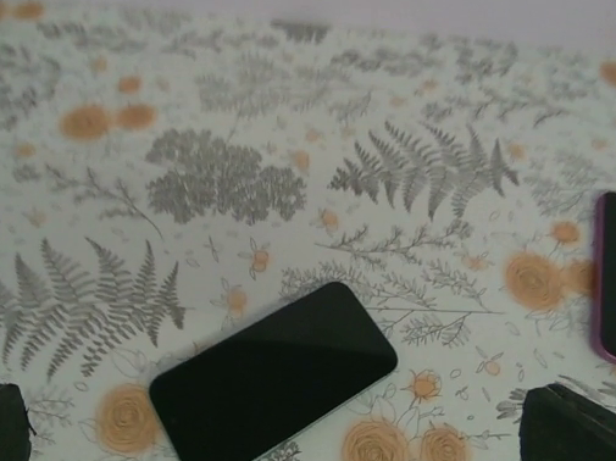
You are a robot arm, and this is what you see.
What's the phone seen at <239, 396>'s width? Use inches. about 2.7 inches
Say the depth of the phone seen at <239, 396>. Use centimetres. about 31.2 centimetres
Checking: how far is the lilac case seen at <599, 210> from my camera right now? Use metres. about 0.408 metres
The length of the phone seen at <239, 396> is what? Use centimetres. about 14.3 centimetres
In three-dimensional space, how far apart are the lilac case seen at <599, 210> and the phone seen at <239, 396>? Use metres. about 0.313 metres
